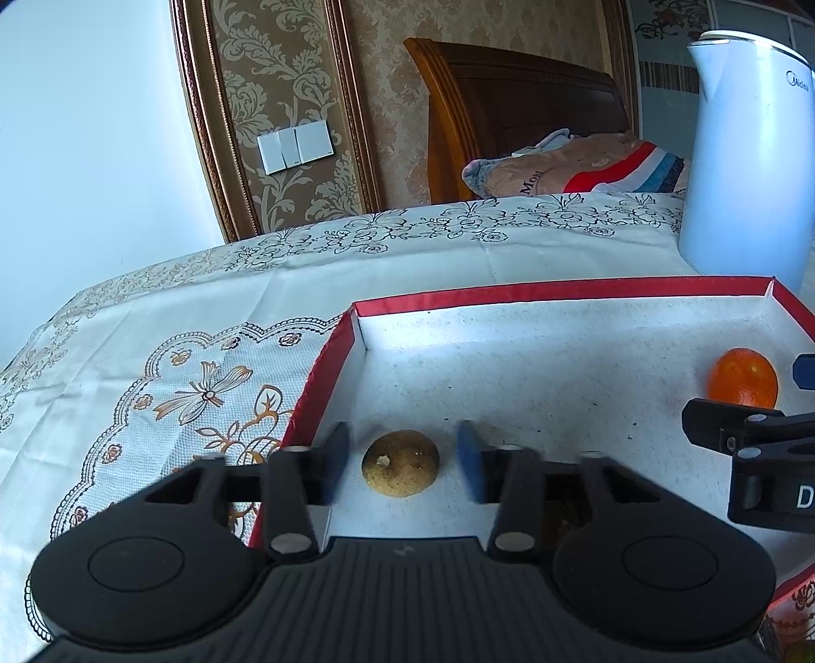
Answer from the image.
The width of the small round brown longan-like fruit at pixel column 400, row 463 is 3.1 cm.
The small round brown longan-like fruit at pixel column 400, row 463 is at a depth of 14.1 cm.
